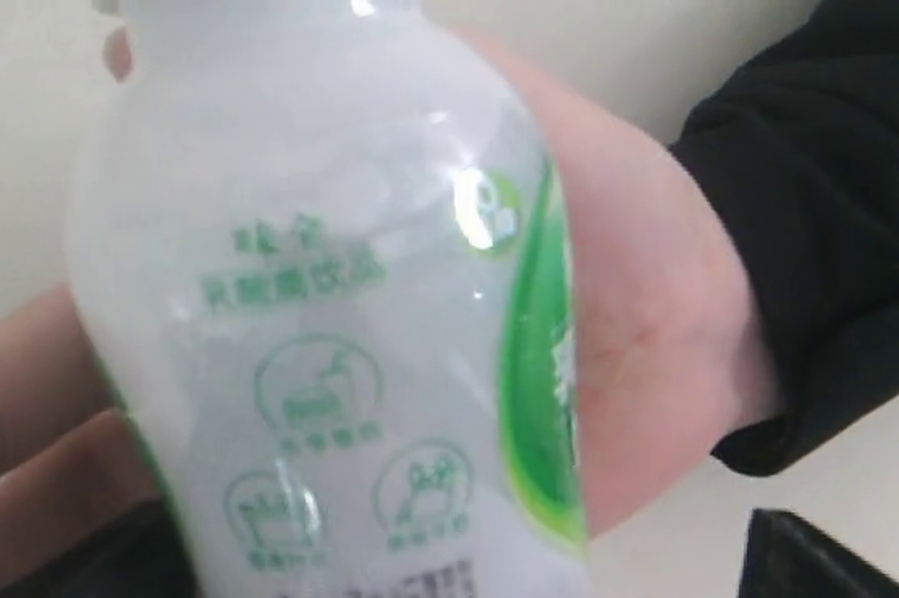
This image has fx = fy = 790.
1. do i go right to grab the bottle seen at x=361, y=406?
no
2. What depth would a depth sensor at the camera report for the bottle seen at x=361, y=406 in cm? No need to be exact. Number only.
8
3. How far is the bottle seen at x=361, y=406 displaced vertically from the end effector's aim, in the end effector frame in cm? No need to be exact.
up 4
